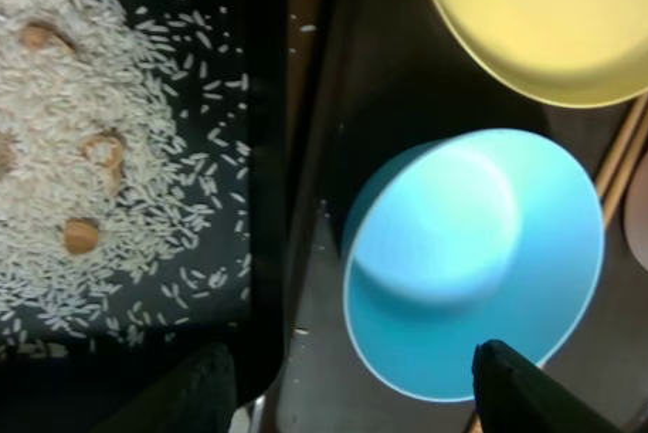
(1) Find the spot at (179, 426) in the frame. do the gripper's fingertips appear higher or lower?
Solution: The gripper's fingertips are higher in the frame.
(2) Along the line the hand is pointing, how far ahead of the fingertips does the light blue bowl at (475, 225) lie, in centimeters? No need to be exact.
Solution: 13 cm.
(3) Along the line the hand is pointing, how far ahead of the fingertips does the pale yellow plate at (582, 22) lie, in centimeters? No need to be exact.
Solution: 17 cm.
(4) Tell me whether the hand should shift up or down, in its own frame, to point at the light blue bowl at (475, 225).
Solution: For pointing at the light blue bowl at (475, 225), the required vertical shift in the gripper frame is down.
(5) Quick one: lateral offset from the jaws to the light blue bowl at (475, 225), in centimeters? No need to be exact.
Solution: Looks like 6 cm to the right.
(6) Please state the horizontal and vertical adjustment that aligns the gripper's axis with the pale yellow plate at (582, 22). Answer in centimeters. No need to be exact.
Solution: Shift 11 cm to the right and 5 cm up.
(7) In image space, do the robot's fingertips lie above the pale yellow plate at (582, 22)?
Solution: No.
